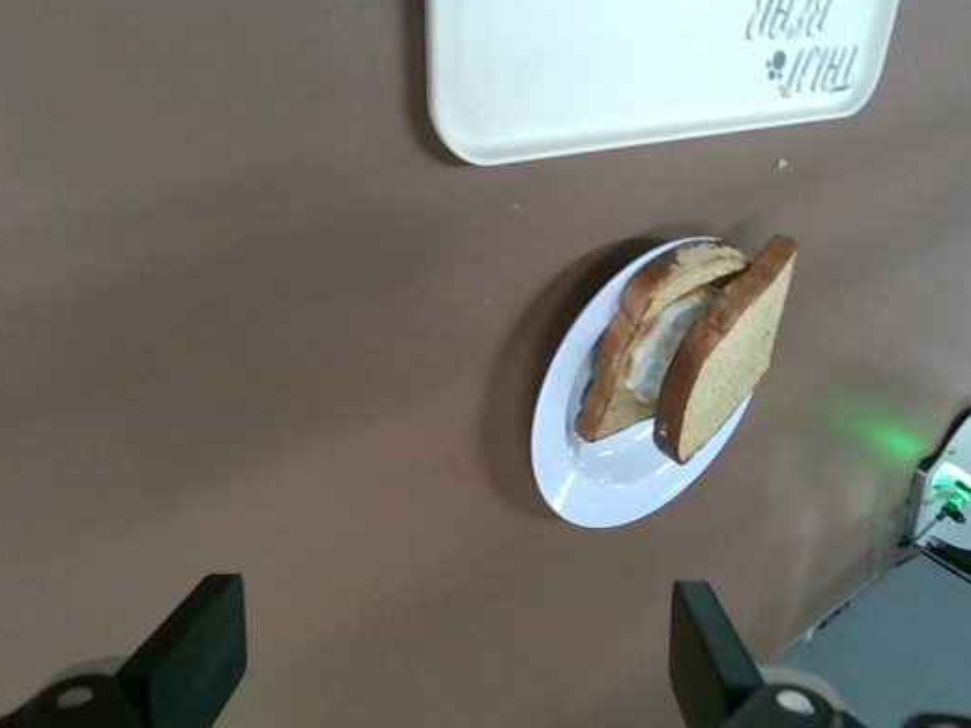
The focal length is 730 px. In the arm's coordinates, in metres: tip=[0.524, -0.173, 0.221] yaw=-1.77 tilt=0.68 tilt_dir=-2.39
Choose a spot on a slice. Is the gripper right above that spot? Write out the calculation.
Slice: pixel (721, 358)
Where the gripper would land: (212, 305)
Error right in the picture ≈ 0.260 m
Error up in the picture ≈ -0.072 m
Picture right, in the arm's axes = (cos(yaw), sin(yaw)) = (cos(-1.77), sin(-1.77)) = (-0.198, -0.980)
Picture up, in the arm's axes = (-sin(yaw), cos(yaw)) = (0.980, -0.198)
Move = error right · picture right + error up · picture up = 0.260 · (-0.198, -0.980) + (-0.072) · (0.980, -0.198) = (-0.122, -0.241) m
New position = tip + move = (0.524, -0.173) + (-0.122, -0.241) = (0.402, -0.414) m
Distance to move = √((-0.122)² + (-0.241)²) = 0.270 m
Lined up (within 0.02 m)? 0.270 ≥ 0.02, so no
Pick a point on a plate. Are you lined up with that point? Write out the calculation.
Plate: pixel (605, 483)
Where the gripper would land: (212, 305)
Error right in the picture ≈ 0.234 m
Error up in the picture ≈ -0.195 m
Picture right, in the arm's axes = (cos(yaw), sin(yaw)) = (cos(-1.77), sin(-1.77)) = (-0.198, -0.980)
Picture up, in the arm's axes = (-sin(yaw), cos(yaw)) = (0.980, -0.198)
Move = error right · picture right + error up · picture up = 0.234 · (-0.198, -0.980) + (-0.195) · (0.980, -0.198) = (-0.237, -0.191) m
New position = tip + move = (0.524, -0.173) + (-0.237, -0.191) = (0.287, -0.364) m
Distance to move = √((-0.237)² + (-0.191)²) = 0.304 m
Lined up (within 0.02 m)? 0.304 ≥ 0.02, so no
